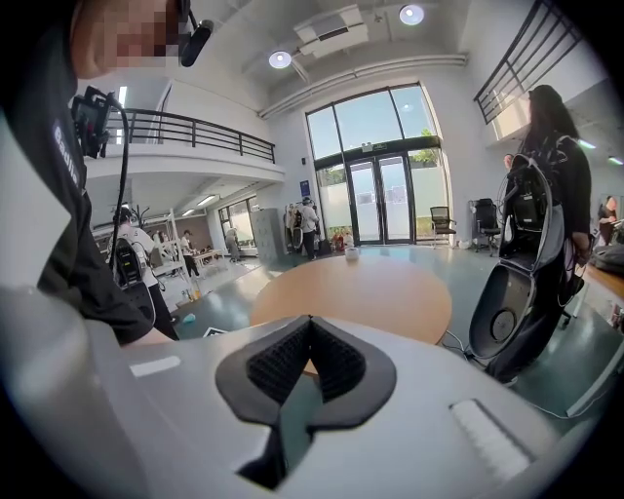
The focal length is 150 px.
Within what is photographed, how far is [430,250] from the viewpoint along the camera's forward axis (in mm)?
2740

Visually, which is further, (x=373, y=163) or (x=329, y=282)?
(x=373, y=163)

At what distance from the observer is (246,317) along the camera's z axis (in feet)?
5.682

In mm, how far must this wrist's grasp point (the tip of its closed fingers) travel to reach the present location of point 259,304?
701

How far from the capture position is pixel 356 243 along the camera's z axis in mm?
4098

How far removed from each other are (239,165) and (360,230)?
3.496m

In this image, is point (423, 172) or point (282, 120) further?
point (282, 120)

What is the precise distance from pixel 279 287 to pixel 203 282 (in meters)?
3.678

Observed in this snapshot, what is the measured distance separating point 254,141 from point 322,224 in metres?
3.138

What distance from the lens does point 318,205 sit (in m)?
4.066

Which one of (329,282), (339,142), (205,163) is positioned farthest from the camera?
(339,142)

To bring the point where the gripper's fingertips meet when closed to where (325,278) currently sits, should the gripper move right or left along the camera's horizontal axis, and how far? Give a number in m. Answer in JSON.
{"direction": "right", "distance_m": 0.079}

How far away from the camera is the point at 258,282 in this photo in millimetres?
2818

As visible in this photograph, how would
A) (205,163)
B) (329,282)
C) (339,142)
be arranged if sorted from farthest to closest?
(339,142) → (205,163) → (329,282)

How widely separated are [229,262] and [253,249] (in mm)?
1029

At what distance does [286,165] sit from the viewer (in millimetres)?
4096

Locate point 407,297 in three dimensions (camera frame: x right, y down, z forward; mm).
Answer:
(408, 238, 560)

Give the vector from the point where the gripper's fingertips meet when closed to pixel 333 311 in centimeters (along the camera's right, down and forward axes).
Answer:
(9.2, 23.2, 47.5)

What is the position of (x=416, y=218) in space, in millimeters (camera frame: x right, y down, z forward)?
(2606, -622, 3258)

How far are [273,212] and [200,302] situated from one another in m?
3.168

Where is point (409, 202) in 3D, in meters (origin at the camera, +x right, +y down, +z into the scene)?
(2.385, -1.030, 3.245)

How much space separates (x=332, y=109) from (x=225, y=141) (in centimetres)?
305.9

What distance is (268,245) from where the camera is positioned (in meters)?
4.572

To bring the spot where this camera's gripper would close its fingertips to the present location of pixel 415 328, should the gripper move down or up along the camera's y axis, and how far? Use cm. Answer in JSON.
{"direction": "down", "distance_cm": 23.1}

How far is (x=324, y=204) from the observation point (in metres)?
4.220

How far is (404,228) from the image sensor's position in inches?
136.73

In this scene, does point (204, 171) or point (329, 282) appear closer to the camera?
point (329, 282)
